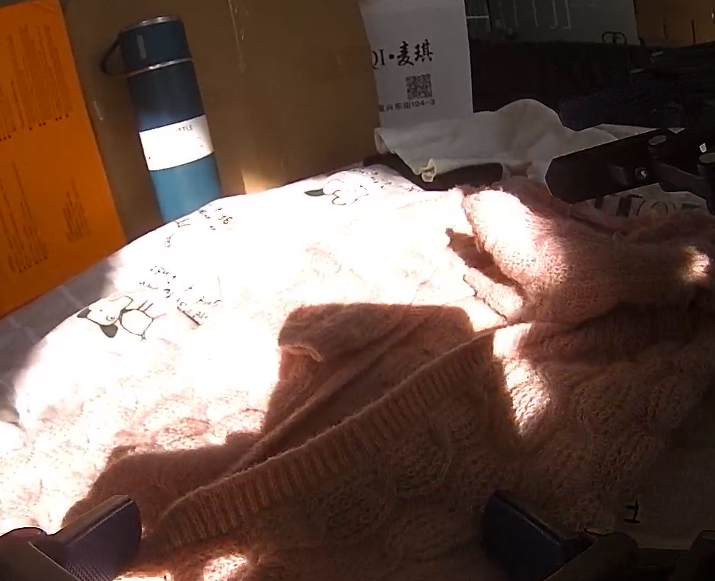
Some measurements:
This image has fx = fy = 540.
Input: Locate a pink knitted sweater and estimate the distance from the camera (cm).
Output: column 420, row 419, 16.4 centimetres
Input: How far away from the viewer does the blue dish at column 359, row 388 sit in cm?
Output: I don't see any blue dish in this image.
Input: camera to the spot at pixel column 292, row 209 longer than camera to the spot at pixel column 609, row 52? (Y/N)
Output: N
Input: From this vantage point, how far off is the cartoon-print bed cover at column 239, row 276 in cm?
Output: Approx. 34.8 centimetres
